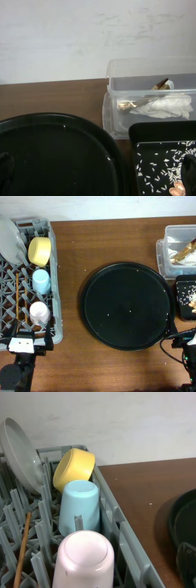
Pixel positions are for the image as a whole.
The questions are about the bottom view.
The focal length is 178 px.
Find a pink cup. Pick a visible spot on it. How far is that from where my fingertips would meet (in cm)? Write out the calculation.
Where the fingertips would meet: pixel (90, 552), depth ~ 9.5 cm
Pink cup: pixel (83, 558), depth ~ 16.9 cm
Forward = object depth - fingertip depth = 16.9 - 9.5 = 7.4 cm
Right of the fingertips ~ -0.8 cm
Down from the fingertips ~ 3.2 cm
Total distance = sqrt(forward**2 + right**2 + down**2) = sqrt(7.4**2 + (-0.8)**2 + 3.2**2) = 8.1 cm
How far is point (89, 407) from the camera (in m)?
0.54
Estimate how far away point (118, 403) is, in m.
0.54
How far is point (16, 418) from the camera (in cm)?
52.9
